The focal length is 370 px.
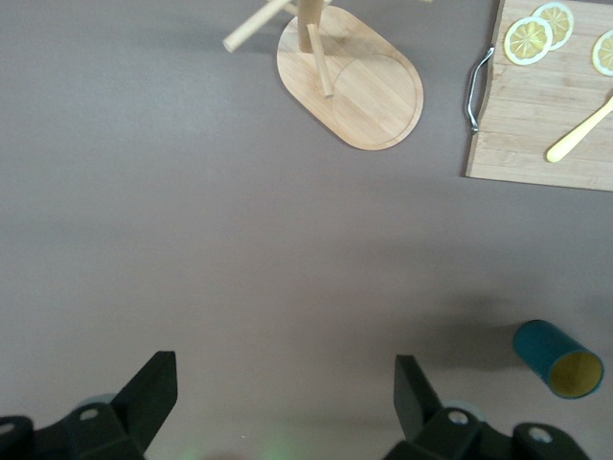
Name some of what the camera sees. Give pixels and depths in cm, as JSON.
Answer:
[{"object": "rack", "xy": [353, 89], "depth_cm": 51.1}, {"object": "cup", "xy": [558, 357], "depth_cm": 52.7}]

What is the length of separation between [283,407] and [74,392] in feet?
1.17

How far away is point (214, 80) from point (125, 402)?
482 millimetres

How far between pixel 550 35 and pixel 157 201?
0.59 m

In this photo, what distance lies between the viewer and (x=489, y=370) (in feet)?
2.09

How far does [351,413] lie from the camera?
64.9 cm

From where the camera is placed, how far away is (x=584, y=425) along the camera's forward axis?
67.1 centimetres

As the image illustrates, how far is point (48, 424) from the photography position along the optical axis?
25.20 inches

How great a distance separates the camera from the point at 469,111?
52.5 centimetres

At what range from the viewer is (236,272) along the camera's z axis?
580 mm

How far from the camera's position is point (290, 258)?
57.7 cm

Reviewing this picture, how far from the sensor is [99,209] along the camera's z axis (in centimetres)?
55.0

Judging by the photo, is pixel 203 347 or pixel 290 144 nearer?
pixel 290 144

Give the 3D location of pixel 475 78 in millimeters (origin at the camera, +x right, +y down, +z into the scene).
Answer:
(232, -218, 516)

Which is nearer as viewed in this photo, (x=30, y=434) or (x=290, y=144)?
(x=30, y=434)

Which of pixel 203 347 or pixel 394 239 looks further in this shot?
pixel 203 347

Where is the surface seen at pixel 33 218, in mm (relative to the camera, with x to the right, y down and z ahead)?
(-414, -24, 551)

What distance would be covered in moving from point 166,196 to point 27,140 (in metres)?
0.21
